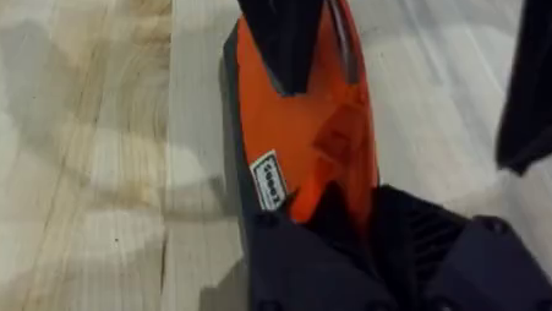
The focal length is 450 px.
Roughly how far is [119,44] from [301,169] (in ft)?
0.681

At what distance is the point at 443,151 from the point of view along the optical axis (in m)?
0.340

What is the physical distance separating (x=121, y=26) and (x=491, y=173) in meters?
0.301

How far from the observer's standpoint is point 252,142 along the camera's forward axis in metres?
0.224

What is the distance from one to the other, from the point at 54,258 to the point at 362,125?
174 mm

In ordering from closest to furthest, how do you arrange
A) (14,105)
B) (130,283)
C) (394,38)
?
(130,283) → (14,105) → (394,38)

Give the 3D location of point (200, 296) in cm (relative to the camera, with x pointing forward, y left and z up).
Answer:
(23.7, 4.1, -7.6)

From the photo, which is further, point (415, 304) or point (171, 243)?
point (171, 243)

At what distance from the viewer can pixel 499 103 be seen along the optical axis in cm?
38.7

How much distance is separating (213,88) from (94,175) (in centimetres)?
10.9

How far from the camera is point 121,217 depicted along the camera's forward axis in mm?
254

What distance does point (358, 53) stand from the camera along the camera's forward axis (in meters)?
0.200

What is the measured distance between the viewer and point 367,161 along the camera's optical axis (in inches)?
7.30

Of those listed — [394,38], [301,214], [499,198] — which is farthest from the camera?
[394,38]

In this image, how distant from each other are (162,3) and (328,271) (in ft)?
1.010

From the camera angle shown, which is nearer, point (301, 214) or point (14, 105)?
point (301, 214)

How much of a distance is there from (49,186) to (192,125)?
99mm

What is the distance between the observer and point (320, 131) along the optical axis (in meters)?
0.199

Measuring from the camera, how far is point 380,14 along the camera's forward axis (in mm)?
428

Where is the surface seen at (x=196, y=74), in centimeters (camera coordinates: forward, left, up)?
(33.3, 6.0, 6.1)

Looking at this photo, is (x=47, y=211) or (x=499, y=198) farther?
(x=499, y=198)

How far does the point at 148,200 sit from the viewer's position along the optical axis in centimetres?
26.4

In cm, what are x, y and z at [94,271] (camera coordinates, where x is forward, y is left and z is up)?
(23.2, 9.7, -6.2)
